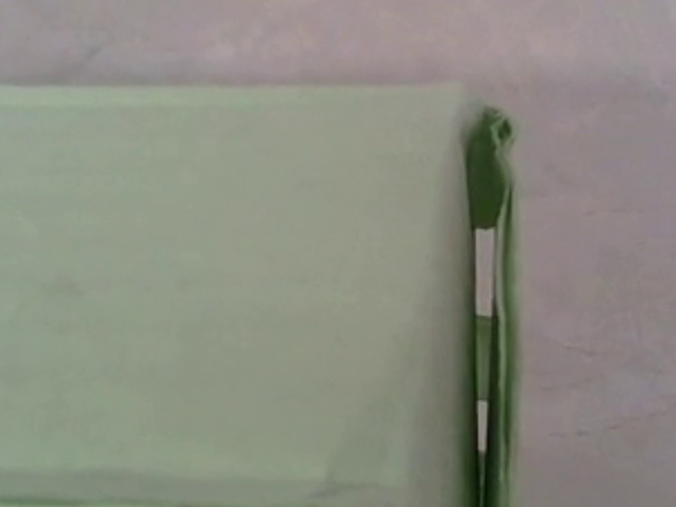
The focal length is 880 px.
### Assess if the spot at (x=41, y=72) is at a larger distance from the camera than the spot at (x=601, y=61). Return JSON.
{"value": true}

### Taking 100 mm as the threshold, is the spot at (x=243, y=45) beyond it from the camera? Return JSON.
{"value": true}

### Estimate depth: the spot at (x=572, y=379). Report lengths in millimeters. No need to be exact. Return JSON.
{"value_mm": 235}

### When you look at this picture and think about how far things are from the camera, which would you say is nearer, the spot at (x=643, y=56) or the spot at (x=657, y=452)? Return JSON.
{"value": "spot at (x=657, y=452)"}

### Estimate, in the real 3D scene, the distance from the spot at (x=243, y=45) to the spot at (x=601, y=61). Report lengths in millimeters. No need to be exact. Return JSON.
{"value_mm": 137}

